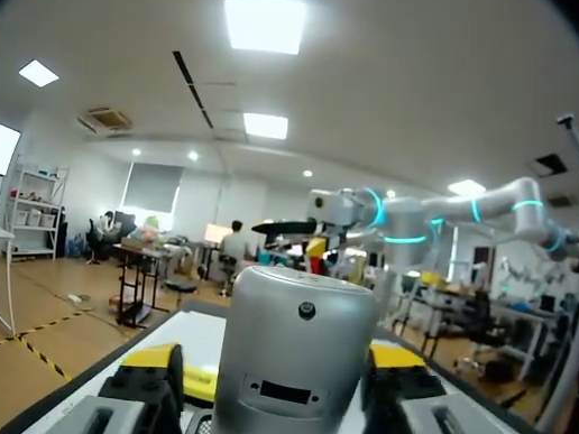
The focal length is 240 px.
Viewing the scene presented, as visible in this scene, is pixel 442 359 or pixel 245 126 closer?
pixel 442 359

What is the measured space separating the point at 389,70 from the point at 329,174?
9.274 ft

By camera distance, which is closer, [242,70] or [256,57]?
[256,57]

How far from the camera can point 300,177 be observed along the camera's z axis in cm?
493.0

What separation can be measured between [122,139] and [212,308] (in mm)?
4611

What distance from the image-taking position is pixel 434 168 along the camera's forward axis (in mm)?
3300

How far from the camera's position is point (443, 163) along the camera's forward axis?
9.959 feet

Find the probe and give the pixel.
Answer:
(293, 384)

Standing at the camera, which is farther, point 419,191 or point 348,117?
point 419,191

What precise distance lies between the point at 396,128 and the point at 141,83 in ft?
10.414

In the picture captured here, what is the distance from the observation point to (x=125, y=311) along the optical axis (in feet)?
5.820

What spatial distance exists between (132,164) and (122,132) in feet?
4.512

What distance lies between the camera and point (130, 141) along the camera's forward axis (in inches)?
145.14

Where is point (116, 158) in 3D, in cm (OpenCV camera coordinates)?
(-409.5, -154.7, 449.0)

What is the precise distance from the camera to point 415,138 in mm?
2686

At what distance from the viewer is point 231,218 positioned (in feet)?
16.204

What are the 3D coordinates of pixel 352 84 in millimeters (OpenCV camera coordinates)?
(643, -1343, 2069)

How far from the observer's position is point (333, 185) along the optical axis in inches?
199.29
